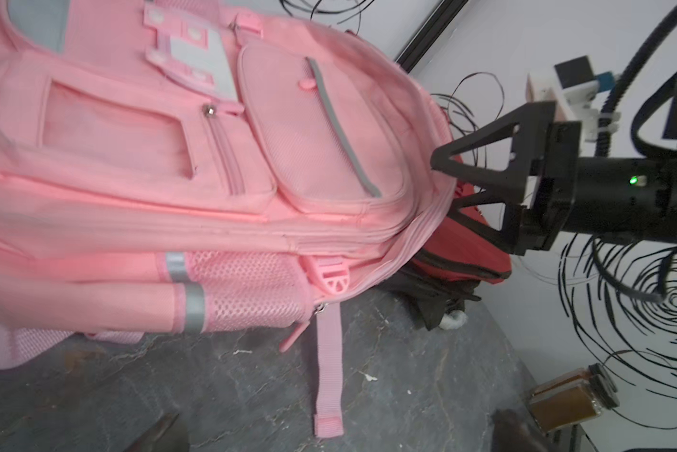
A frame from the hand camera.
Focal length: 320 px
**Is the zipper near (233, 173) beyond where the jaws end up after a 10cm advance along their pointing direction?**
Yes

